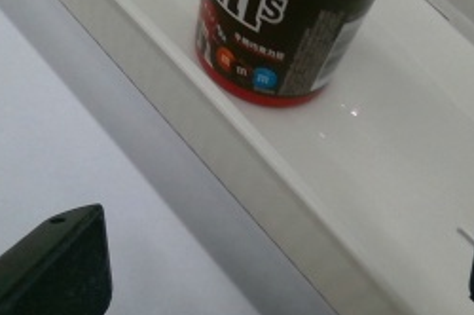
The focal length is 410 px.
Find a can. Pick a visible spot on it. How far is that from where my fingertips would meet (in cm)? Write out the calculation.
Where the fingertips would meet: at (285, 215), depth ≈ 11.2 cm
Can: at (283, 12), depth ≈ 13.7 cm
Ahead = object depth − fingertip depth = 13.7 − 11.2 = 2.5 cm
Right of the fingertips ≈ 0.1 cm
Down from the fingertips ≈ -6.6 cm
Straight-line distance = √(ahead² + right² + down²) = √(2.5² + 0.1² + (-6.6)²) = 7.1 cm
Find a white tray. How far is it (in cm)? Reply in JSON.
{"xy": [364, 171], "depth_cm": 17.8}
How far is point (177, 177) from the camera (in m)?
0.156
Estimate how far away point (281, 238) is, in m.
0.146
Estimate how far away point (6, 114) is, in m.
0.150
